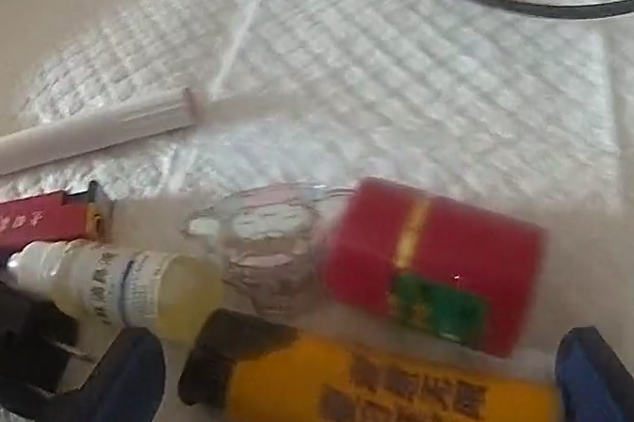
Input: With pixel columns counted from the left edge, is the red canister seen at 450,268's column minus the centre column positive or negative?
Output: positive
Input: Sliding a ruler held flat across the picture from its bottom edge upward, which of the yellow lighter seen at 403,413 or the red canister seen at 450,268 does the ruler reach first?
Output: the yellow lighter
